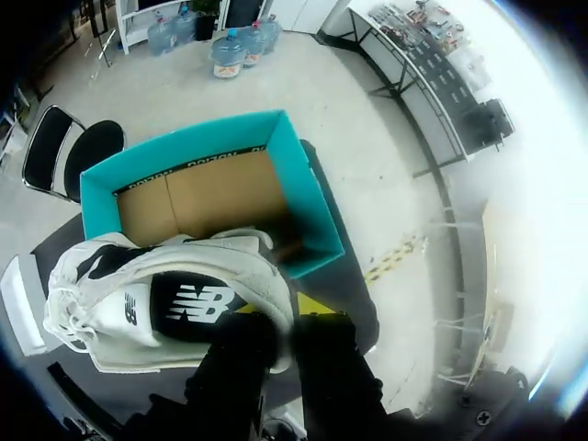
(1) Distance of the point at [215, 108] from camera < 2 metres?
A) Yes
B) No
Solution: A)
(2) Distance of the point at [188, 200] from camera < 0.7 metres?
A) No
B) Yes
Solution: B)
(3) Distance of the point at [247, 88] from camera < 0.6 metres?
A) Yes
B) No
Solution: B)
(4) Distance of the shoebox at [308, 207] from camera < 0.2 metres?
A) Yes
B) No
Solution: B)
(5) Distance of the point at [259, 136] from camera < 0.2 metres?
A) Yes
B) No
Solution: B)
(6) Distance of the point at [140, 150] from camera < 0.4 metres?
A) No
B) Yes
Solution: B)
